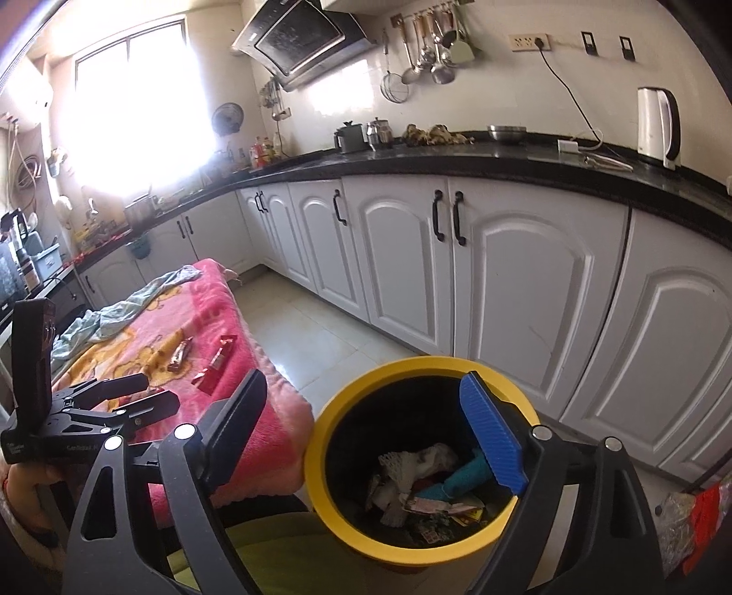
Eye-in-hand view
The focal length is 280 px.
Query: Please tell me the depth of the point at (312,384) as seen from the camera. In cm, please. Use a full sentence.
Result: The point at (312,384) lies at roughly 107.4 cm from the camera.
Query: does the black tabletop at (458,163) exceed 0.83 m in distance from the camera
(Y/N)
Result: N.
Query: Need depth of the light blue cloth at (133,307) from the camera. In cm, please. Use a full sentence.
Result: Along the camera's viewing axis, the light blue cloth at (133,307) is 60.0 cm out.
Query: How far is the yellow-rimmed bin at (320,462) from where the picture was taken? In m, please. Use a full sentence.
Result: Looking through the camera, the yellow-rimmed bin at (320,462) is about 0.283 m away.
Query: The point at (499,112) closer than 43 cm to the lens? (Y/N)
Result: N.
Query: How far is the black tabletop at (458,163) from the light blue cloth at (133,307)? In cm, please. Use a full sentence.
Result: The vector from the black tabletop at (458,163) to the light blue cloth at (133,307) has a length of 90.1 cm.
